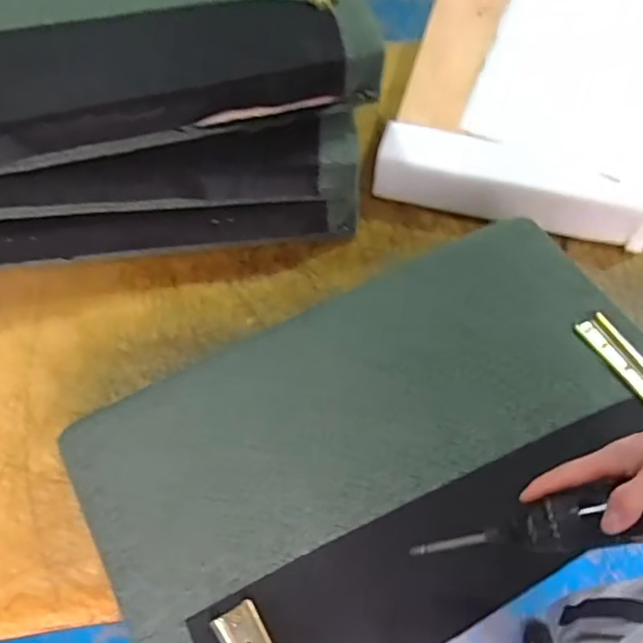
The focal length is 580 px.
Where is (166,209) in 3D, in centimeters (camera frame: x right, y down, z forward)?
(-24.3, -17.0, 90.4)

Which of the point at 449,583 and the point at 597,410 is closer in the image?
the point at 449,583

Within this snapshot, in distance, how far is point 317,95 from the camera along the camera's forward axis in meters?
0.81

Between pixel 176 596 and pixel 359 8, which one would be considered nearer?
pixel 176 596

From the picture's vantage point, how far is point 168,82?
839 mm

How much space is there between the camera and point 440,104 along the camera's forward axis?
1191 millimetres

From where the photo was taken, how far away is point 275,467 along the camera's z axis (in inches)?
26.04

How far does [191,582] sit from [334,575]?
156mm

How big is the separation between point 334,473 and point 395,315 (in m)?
0.24

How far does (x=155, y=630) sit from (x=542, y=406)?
0.52 metres

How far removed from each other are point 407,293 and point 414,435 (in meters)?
0.21

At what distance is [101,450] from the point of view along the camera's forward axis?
2.190ft

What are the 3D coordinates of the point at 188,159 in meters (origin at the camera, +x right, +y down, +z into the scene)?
(-0.187, -0.221, 0.815)

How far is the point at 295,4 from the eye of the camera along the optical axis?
817 millimetres

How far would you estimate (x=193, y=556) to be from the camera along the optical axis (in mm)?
610

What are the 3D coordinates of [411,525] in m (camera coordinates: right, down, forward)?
(0.100, 0.230, 0.638)

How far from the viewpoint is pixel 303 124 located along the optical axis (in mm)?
830

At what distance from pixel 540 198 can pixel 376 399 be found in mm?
484

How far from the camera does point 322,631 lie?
57.6cm

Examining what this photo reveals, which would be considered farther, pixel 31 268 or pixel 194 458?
pixel 31 268

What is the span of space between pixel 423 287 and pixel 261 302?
263 mm

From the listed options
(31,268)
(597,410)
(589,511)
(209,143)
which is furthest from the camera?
(31,268)

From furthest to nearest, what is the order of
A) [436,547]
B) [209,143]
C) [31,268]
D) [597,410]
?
[31,268]
[209,143]
[597,410]
[436,547]
